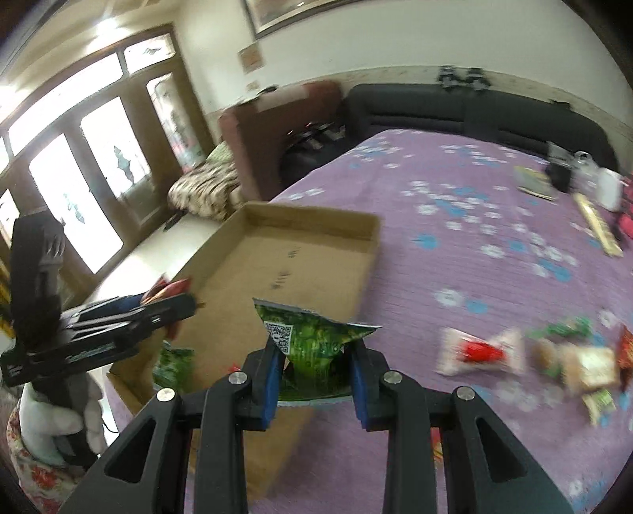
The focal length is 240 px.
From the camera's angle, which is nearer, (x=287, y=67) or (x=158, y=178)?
(x=287, y=67)

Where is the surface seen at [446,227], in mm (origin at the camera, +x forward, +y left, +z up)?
(279, -169, 52)

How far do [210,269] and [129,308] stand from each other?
0.457 ft

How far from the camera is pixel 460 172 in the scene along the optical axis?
37.3 centimetres

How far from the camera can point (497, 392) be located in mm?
135

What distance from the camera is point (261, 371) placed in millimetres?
82

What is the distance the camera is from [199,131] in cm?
259.5

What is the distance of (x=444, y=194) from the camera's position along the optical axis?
33.2 centimetres

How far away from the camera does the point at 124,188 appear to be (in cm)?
205.8

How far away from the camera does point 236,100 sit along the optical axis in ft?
7.18

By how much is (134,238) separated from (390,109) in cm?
292.4

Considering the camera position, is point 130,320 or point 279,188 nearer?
point 130,320

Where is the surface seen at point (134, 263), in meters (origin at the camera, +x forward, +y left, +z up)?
(2.104, 1.963, 0.040)

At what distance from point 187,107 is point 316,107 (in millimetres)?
2161

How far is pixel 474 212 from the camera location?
28.6 cm

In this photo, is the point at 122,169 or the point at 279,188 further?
the point at 122,169

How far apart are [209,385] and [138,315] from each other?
0.344ft

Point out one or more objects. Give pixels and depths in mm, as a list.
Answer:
- green packet (317, 344): 94 mm
- purple flowered tablecloth (455, 277): 225 mm
